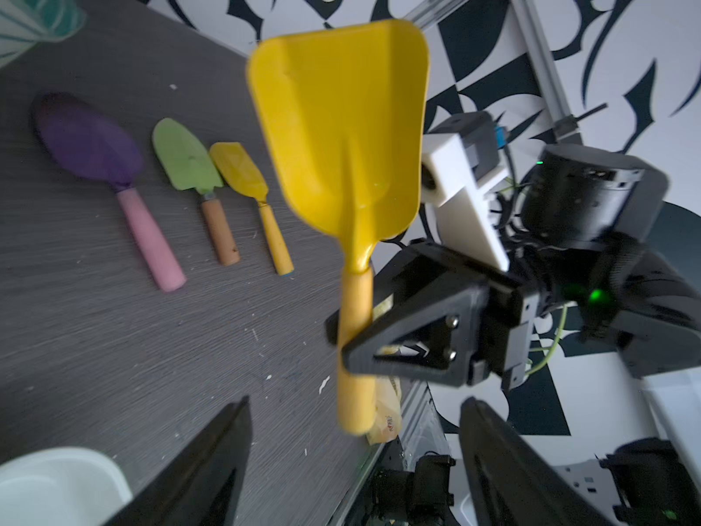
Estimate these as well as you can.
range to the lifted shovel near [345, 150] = 0.131 metres
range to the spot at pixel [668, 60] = 0.475 metres
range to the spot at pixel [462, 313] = 0.166 metres
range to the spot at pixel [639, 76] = 0.498 metres
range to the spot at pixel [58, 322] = 0.245 metres
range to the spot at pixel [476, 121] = 0.155 metres
